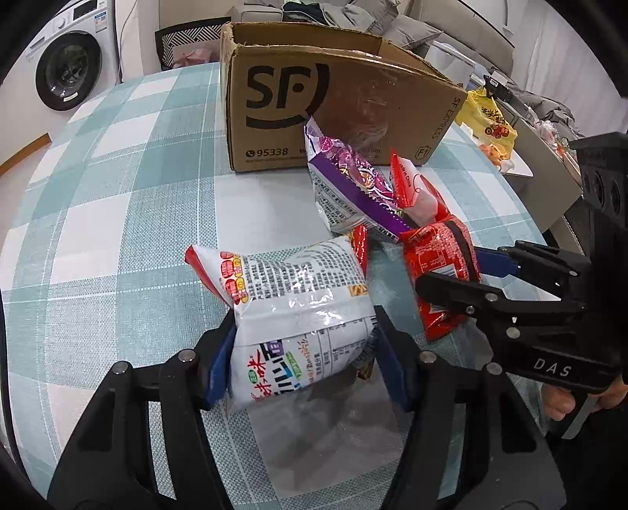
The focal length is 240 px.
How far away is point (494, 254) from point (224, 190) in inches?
8.07

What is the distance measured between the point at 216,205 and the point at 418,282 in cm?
14.4

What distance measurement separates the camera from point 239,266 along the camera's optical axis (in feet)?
0.301

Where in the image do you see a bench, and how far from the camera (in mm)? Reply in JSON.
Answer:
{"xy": [118, 188], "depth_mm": 158}

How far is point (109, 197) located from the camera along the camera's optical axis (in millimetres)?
152

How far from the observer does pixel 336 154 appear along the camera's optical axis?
0.132 metres

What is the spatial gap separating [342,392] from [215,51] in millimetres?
1915

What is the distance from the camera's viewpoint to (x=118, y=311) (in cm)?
11.1

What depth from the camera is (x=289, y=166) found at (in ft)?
0.626

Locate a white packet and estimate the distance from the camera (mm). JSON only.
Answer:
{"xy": [302, 309], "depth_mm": 86}

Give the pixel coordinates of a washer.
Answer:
(66,66)

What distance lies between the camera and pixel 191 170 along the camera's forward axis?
0.179 metres

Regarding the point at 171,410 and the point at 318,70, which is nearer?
the point at 171,410

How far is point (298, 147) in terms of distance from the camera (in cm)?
17.4

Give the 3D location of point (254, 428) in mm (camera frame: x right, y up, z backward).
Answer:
(-27, -93, -95)

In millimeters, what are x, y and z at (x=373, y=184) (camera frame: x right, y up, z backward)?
(42, 38, -143)

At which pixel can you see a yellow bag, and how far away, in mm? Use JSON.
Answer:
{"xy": [487, 118], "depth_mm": 526}

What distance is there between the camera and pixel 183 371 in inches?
2.47

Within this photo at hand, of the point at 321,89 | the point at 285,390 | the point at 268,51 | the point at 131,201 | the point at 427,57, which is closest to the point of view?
the point at 285,390

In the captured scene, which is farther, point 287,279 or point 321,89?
point 321,89

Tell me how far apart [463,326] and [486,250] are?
0.188 ft
